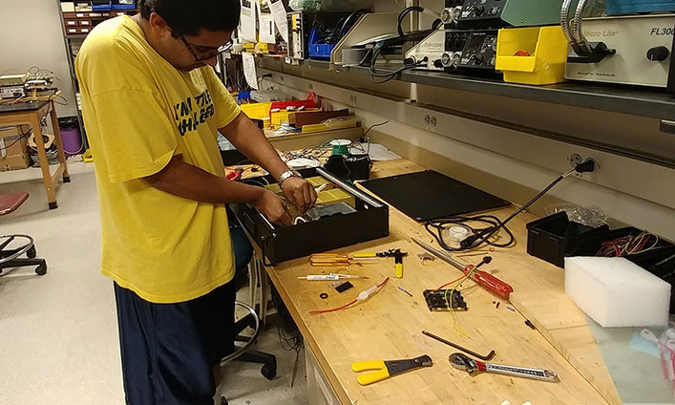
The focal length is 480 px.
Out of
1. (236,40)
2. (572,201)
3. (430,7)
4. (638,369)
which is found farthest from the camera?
(236,40)

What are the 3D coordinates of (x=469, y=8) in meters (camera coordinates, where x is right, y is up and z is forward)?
(0.30, 0.45, 1.11)

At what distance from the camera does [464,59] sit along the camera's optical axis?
115 centimetres

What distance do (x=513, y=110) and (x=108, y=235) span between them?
1.26m

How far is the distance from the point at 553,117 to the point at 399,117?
2.65 feet

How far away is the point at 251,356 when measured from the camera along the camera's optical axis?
2067 mm

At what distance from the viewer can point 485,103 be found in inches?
65.5

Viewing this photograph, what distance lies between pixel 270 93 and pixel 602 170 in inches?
115

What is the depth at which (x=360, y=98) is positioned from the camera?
2.44 metres

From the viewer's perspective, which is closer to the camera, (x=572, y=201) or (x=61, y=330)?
(x=572, y=201)

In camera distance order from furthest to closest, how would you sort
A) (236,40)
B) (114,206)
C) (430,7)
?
(236,40) > (430,7) > (114,206)

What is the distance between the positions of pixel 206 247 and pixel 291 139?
1219 mm

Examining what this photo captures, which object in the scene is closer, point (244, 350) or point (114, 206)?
point (114, 206)

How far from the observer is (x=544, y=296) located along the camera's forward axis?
104 centimetres

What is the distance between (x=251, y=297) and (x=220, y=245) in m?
1.25

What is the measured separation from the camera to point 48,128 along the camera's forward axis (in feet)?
19.0

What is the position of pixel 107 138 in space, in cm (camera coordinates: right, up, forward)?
(-50, 14, 100)

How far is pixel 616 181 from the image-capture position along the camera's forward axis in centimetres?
121

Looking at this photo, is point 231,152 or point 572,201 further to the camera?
point 231,152

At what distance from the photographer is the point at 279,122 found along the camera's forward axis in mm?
2591

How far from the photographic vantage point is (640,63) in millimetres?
814

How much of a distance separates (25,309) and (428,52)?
2580 mm

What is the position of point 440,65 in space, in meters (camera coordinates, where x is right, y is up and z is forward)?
(0.28, 0.37, 1.31)
